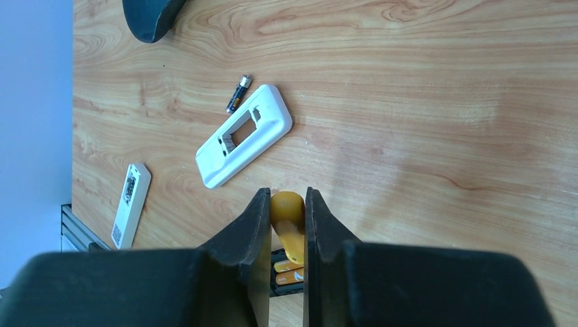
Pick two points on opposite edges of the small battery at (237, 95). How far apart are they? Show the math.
Actual size ≈ 4.4 cm
Edge pixels: (229, 113), (248, 75)
Size in the image = √((248 - 229)² + (113 - 75)²) = 42 px
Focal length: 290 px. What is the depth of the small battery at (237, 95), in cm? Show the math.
Distance = focal length × actual size / size in the image = 290 × 4.4 / 42 = 30.4 cm
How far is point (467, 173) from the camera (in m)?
0.18
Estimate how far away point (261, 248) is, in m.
0.08
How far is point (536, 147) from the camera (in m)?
0.16
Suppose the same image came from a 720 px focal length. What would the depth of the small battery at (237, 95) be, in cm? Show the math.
Distance = focal length × actual size / size in the image = 720 × 4.4 / 42 = 75.4 cm
